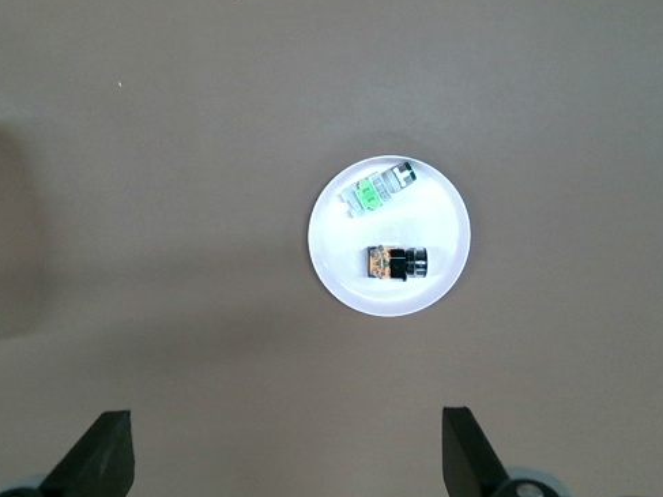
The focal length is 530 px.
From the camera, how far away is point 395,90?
59.0cm

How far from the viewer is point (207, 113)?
591 mm

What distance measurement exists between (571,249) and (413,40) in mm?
304

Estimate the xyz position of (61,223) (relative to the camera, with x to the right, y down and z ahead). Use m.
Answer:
(-0.316, -0.029, 0.607)

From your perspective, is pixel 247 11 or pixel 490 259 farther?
pixel 490 259

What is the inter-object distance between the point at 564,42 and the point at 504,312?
0.315 m

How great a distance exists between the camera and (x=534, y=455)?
2.160ft

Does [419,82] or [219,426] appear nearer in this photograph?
[419,82]

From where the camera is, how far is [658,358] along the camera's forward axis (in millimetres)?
642

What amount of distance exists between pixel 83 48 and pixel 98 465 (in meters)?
0.574

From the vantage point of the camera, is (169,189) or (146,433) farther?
(146,433)

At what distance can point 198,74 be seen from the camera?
58.4 centimetres

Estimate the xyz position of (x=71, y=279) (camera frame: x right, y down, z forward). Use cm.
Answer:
(-30.8, 3.7, 61.7)

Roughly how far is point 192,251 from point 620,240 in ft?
1.642

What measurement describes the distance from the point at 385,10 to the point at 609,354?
483 mm

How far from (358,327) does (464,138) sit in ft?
0.828

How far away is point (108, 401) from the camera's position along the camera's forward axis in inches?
25.21

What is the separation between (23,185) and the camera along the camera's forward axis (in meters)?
0.600

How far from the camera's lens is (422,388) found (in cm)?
64.4

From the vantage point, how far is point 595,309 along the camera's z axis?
0.632m

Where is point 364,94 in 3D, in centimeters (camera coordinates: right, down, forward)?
(3.7, -17.4, 59.0)
